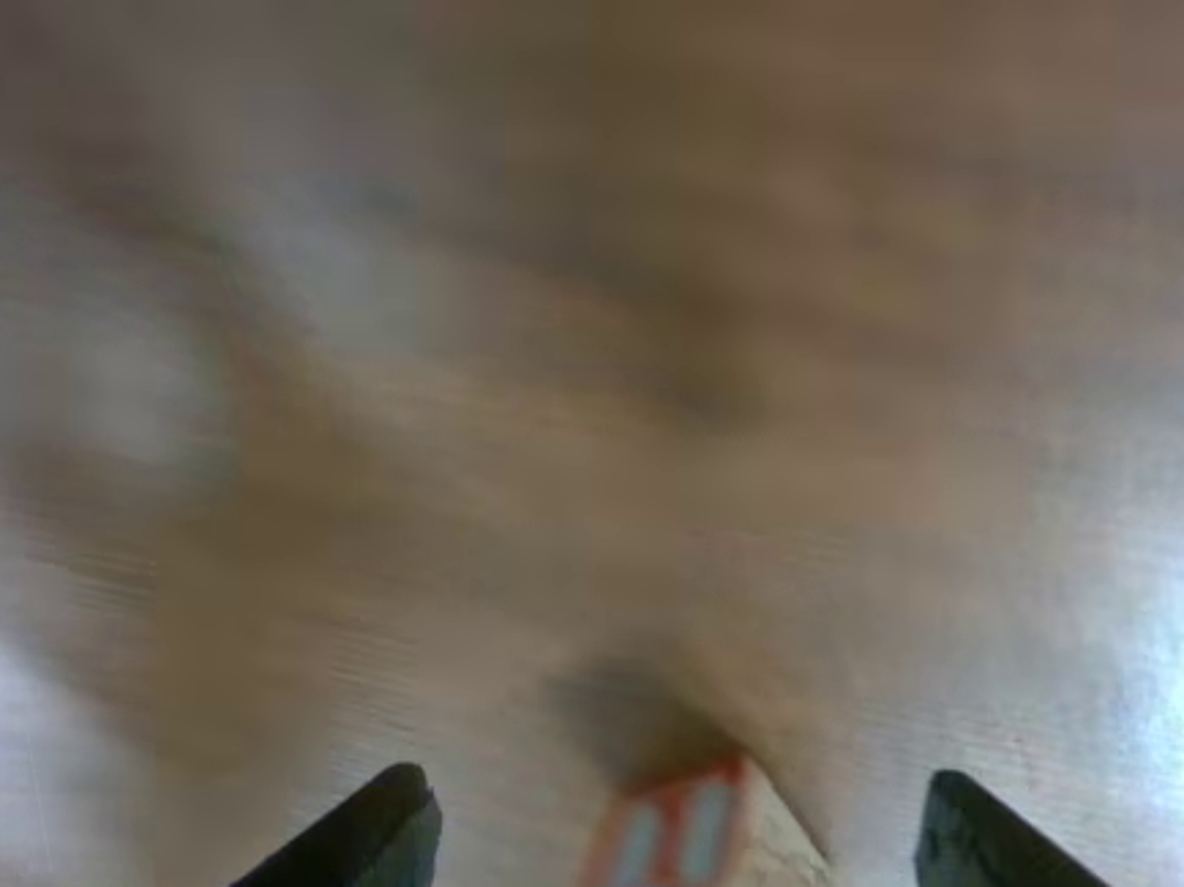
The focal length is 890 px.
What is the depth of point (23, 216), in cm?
13.4
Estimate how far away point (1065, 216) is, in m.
0.105
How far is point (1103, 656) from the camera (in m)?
0.130
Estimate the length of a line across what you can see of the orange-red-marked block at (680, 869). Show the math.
Real span ≈ 4.3 cm
Edges: (585, 869), (825, 869)
Apparent span = 825 - 585 = 240 px
